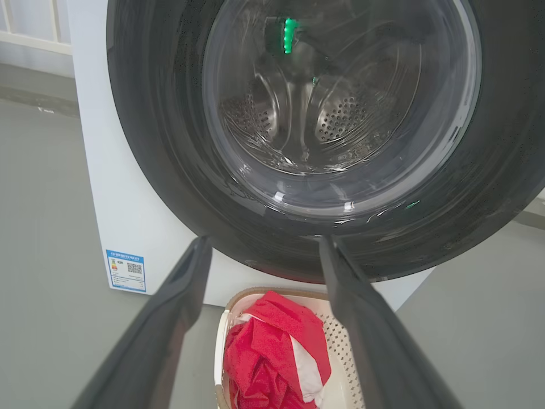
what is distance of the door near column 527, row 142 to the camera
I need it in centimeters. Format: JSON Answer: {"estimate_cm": 29.8}
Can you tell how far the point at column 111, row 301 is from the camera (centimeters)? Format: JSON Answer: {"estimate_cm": 56.0}
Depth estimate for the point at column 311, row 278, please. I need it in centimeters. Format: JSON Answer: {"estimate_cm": 44.6}
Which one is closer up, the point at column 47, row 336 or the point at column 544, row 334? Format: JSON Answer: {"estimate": "point at column 47, row 336"}
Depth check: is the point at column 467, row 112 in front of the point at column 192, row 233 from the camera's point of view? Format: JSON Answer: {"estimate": true}
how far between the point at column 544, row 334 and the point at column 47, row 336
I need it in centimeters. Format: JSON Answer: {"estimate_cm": 123.7}
